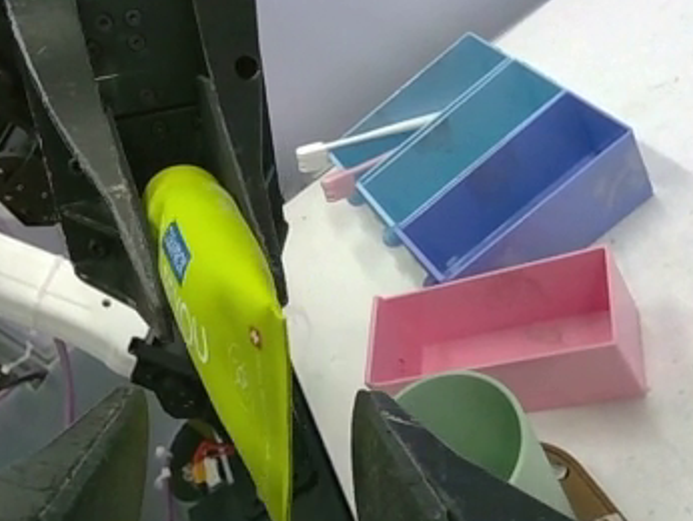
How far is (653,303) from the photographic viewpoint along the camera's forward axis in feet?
1.839

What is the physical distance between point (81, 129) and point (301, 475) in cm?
44.1

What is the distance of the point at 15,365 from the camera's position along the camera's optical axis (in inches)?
34.45

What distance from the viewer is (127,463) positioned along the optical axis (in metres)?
0.117

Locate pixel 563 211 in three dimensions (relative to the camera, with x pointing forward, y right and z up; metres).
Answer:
(0.582, 0.153, 0.034)

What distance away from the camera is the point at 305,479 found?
61.8cm

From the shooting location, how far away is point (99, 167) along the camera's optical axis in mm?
232

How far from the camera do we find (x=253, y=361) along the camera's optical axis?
5.78 inches

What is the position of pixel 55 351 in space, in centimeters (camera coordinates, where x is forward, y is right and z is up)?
(90.8, -34.8, -10.9)

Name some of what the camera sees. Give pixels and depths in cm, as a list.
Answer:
- blue bin [507,161]: 63.3 cm
- tube [219,301]: 15.8 cm

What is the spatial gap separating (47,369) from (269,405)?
827 mm

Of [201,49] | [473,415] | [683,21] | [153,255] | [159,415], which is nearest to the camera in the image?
[153,255]

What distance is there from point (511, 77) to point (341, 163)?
0.539 feet

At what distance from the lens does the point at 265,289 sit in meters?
0.150

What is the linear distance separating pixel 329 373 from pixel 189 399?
0.136 m

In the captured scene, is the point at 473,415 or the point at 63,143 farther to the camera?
the point at 473,415

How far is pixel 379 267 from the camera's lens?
721mm

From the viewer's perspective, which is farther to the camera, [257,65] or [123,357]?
[123,357]
